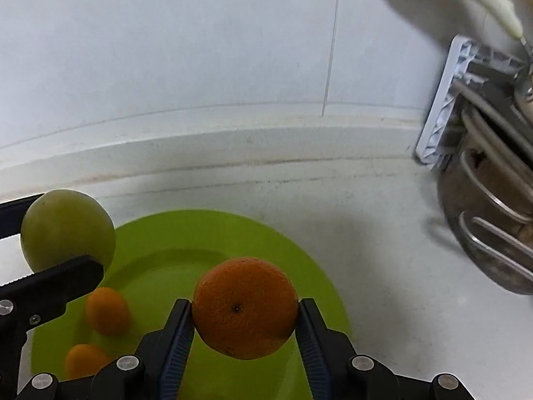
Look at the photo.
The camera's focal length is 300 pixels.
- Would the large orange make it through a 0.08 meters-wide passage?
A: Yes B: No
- A
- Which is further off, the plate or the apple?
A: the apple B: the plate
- B
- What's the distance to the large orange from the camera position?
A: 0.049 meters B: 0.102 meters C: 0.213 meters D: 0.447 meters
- B
